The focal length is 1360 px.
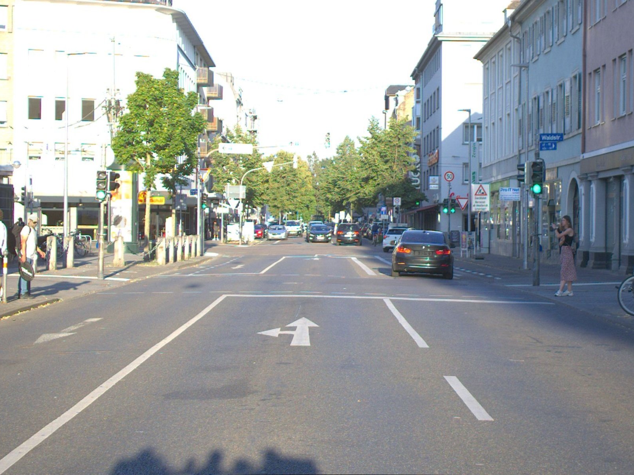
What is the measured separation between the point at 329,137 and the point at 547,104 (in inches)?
663

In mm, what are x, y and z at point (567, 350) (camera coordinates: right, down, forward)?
(2952, 1319, 15963)

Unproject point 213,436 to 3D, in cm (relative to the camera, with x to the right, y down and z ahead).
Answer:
(-72, 136, 940)

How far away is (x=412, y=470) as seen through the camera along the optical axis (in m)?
8.17

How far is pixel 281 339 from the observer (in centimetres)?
1679

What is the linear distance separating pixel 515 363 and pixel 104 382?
443 cm

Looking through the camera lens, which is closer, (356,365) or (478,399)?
(478,399)

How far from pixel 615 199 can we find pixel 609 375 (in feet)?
107

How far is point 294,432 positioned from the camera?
31.2 ft

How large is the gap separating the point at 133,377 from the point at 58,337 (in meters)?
5.26

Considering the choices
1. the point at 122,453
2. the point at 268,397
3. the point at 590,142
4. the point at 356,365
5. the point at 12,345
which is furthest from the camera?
the point at 590,142

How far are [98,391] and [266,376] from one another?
5.74 ft

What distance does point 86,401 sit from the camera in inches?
448

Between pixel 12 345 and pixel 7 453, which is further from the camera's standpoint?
pixel 12 345

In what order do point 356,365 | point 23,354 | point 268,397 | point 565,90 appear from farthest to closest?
1. point 565,90
2. point 23,354
3. point 356,365
4. point 268,397

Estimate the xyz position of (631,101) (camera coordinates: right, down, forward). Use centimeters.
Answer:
(981, -422, 4233)

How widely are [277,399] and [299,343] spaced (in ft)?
16.4

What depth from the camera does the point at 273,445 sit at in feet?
29.3

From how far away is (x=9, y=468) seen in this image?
8.23 meters

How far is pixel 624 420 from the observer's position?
34.3 feet

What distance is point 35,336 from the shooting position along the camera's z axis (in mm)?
18342

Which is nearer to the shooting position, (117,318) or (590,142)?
(117,318)

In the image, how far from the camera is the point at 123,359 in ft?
48.1
